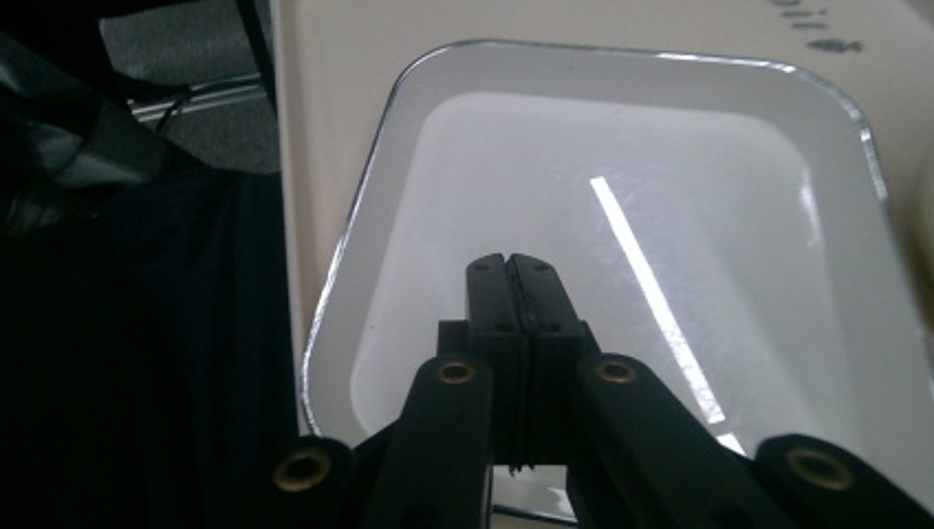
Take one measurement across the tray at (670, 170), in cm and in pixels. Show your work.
True size ≈ 17.4 cm
Edge pixels: (348, 228), (908, 291)
Size in pixels = √((908 - 348)² + (291 - 228)²) = 564 px
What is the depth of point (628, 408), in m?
0.062
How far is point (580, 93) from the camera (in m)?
0.186
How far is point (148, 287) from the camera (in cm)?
21.8
